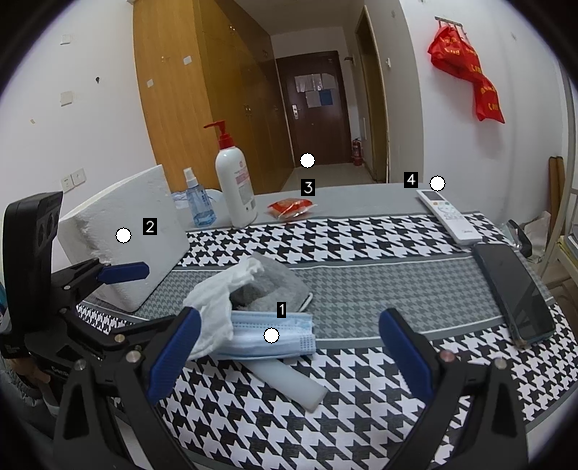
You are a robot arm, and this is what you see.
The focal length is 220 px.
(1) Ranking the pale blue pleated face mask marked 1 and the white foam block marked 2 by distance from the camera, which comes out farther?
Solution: The white foam block, it's more distant.
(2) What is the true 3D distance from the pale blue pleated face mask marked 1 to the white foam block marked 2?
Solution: About 0.233 m, straight-line.
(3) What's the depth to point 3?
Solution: 3.691 m from the camera.
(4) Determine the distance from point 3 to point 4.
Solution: Around 2.897 m, point to point.
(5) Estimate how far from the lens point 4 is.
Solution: About 1.090 m.
